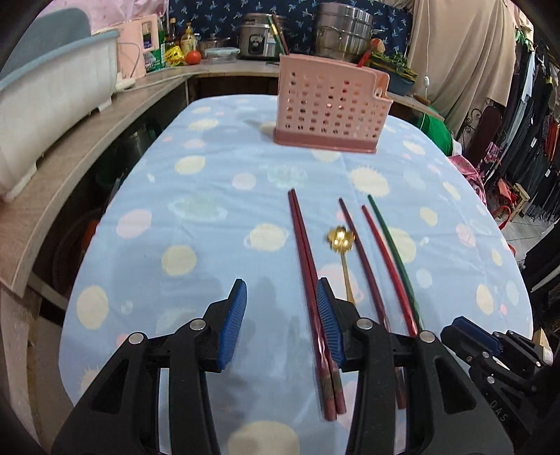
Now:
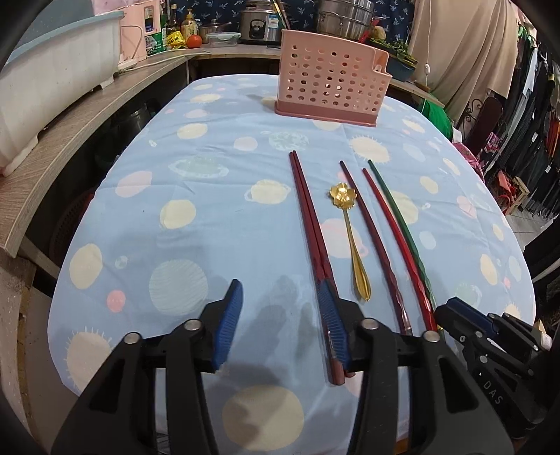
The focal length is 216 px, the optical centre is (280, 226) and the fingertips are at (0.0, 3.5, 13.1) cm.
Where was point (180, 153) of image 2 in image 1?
[179, 191]
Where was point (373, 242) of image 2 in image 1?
[369, 287]
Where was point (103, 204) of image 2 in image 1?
[105, 243]
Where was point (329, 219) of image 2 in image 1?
[326, 265]
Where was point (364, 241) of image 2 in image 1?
[360, 285]
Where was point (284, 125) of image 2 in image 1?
[282, 157]
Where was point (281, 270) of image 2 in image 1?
[280, 320]
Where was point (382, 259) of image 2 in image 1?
[377, 304]
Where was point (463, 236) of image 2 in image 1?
[461, 269]
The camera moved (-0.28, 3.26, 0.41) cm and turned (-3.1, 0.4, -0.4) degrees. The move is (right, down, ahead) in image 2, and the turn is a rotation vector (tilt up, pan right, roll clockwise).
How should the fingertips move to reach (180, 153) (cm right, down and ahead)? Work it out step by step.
In image 1: (179, 191)
Lens distortion: too large to triangulate
Estimated depth ≈ 23.4 cm
Right of the camera ≈ -12.3 cm
Down from the camera ≈ -9.0 cm
From the fingertips = (right, down, depth) − fingertips = (-12.3, -9.0, 23.4) − (0.0, 3.5, 13.1) = (-12.3, -12.5, 10.3) cm
Between the fingers? no
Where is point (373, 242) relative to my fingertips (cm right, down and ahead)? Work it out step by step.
In image 1: (369, 287)
Lens distortion: too large to triangulate
Estimated depth ≈ 18.5 cm
Right of the camera ≈ 8.5 cm
Down from the camera ≈ 1.4 cm
From the fingertips = (right, down, depth) − fingertips = (8.5, 1.4, 18.5) − (0.0, 3.5, 13.1) = (8.5, -2.1, 5.4) cm
Between the fingers? no
